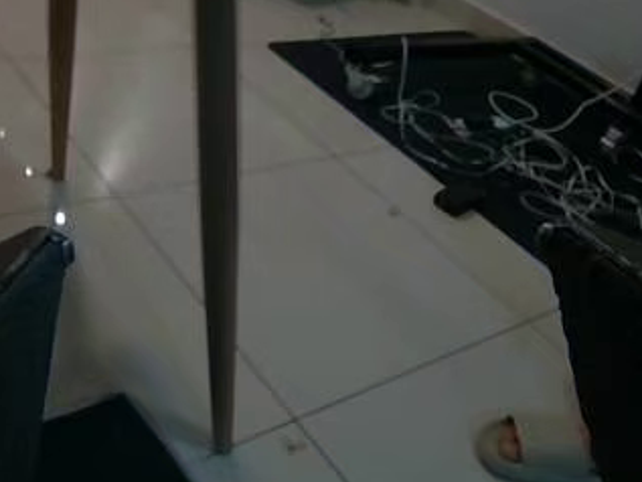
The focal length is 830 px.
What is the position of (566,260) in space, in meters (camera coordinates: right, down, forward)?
(0.033, 0.002, 0.115)

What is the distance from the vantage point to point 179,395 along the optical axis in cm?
122.0

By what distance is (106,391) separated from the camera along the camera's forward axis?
1185mm

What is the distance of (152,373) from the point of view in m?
1.24

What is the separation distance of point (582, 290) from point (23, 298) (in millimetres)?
69

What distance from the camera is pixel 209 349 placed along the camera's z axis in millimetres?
1065

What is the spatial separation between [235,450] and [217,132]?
1.613 feet

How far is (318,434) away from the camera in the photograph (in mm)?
1239

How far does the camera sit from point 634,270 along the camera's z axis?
0.10 m

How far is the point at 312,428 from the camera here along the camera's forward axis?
1.25 meters

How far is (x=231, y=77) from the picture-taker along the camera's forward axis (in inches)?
34.47

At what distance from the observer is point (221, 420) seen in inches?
44.25

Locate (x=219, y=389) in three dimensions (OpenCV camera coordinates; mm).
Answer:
(-135, 194, 1096)

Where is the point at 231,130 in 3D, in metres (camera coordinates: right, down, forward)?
(-0.100, -0.123, 0.904)
